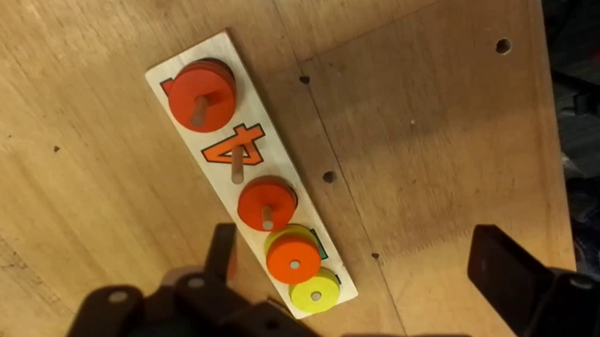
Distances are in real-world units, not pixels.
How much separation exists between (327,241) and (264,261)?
0.156 feet

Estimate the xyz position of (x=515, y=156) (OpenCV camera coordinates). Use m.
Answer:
(0.147, -0.008, 0.309)

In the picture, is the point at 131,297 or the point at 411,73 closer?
the point at 131,297

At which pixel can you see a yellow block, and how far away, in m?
(314, 292), 0.313 m

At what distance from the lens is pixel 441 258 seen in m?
0.341

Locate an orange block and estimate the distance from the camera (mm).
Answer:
(294, 259), 287 mm

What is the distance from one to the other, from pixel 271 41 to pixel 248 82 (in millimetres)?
27

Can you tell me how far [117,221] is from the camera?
0.296 metres

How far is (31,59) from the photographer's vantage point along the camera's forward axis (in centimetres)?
24.6

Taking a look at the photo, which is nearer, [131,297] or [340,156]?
[131,297]

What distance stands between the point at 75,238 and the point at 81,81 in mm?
114

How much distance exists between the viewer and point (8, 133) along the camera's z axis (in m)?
0.261

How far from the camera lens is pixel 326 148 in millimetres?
291

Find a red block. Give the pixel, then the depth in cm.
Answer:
(267, 203), 27.7 cm

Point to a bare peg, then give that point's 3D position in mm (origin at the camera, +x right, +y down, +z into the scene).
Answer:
(238,165), at (-38, -2, 263)

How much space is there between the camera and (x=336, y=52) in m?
0.265

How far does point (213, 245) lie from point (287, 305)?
21.1 centimetres

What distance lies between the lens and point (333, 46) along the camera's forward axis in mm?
263

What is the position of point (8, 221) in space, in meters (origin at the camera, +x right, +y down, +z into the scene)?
(-0.199, 0.036, 0.287)

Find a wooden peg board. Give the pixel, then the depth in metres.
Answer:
(280, 159), 0.279 metres

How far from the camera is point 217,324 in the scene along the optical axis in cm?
9.4

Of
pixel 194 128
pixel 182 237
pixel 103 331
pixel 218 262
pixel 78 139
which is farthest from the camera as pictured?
pixel 182 237
